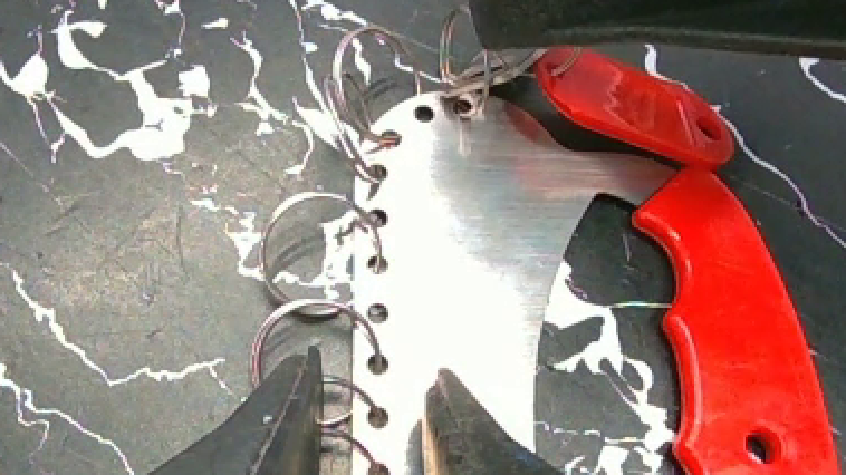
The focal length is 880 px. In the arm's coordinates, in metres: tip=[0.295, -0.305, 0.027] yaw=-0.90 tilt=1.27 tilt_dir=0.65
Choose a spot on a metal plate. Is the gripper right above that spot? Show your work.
Metal plate: at (481, 199)
Going straight down, the gripper lands at: (363, 405)
Error right in the picture ≈ 0.023 m
Error up in the picture ≈ 0.043 m
Picture right, in the arm's axes = (cos(yaw), sin(yaw)) = (cos(-0.90), sin(-0.90)) = (0.622, -0.783)
Picture up, in the arm's axes = (-sin(yaw), cos(yaw)) = (0.783, 0.622)
Move = error right · picture right + error up · picture up = 0.023 · (0.622, -0.783) + 0.043 · (0.783, 0.622) = (0.048, 0.009) m
New position = tip + move = (0.295, -0.305) + (0.048, 0.009) = (0.343, -0.296) m
Distance to move = √(0.048² + 0.009²) = 0.049 m
Lined up (within 0.02 m)? 0.049 ≥ 0.02, so no
